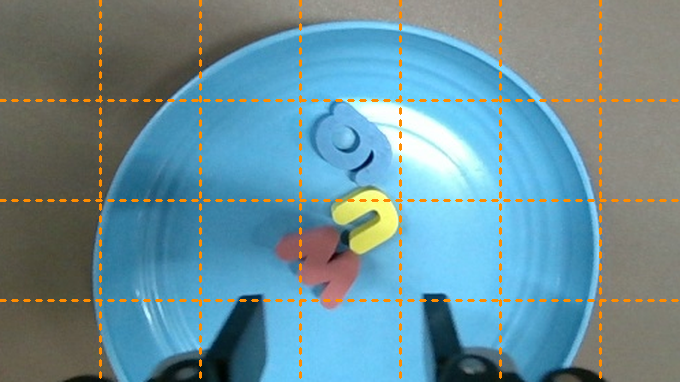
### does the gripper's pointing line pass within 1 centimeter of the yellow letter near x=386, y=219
no

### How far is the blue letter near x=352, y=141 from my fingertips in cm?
7.4 centimeters from the fingertips.

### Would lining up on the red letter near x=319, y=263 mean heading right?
no

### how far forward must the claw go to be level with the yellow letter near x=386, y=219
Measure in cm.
Close to 5.3 centimeters.

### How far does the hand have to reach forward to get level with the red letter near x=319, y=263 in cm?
Approximately 5.2 centimeters.

